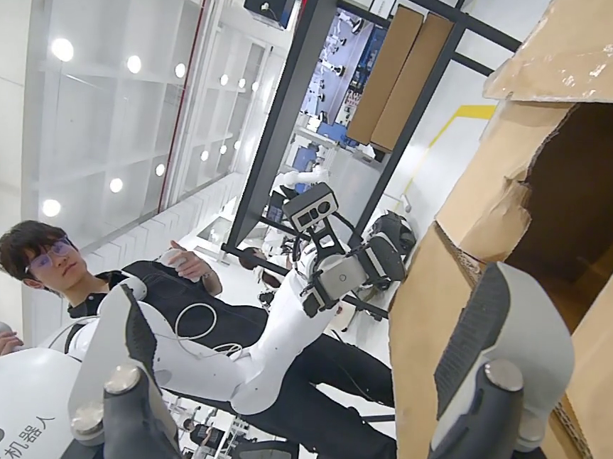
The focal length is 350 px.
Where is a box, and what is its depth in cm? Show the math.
Location: (406, 22)
Endpoints: (356, 140), (412, 9)
Span in the image = sqrt((412 - 356)^2 + (140 - 9)^2) = 142 px
Physical span: about 31.9 cm
Depth = focal length * physical span / span in the image = 350 * 31.9 / 142 = 78.6 cm
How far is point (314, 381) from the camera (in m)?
1.059
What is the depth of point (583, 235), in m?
0.353
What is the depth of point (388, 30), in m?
0.779
